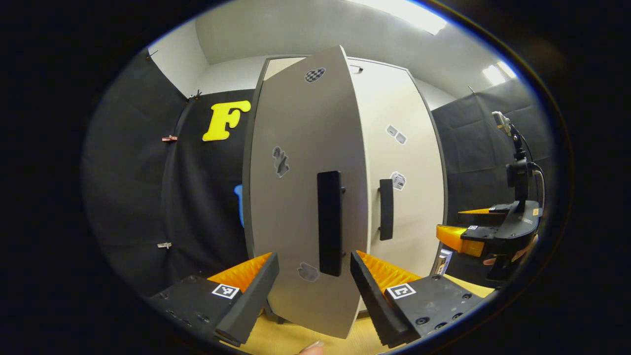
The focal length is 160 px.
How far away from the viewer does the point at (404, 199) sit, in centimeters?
30.0 cm

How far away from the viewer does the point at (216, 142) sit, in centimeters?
80.1 cm

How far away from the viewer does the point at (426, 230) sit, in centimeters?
30.0 cm

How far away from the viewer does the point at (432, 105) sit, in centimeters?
125.6 cm

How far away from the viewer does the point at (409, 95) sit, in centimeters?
36.6 cm

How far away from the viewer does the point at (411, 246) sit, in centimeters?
28.8 cm

